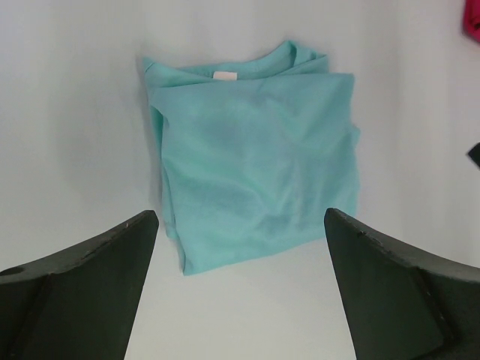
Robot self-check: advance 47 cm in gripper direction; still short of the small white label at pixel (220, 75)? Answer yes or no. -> no
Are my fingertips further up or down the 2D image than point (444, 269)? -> up
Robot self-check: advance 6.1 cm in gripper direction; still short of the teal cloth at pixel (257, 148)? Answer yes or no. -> yes
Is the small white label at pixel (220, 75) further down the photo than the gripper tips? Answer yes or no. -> no
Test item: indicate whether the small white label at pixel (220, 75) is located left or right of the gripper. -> left
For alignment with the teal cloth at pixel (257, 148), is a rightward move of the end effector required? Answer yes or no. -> yes
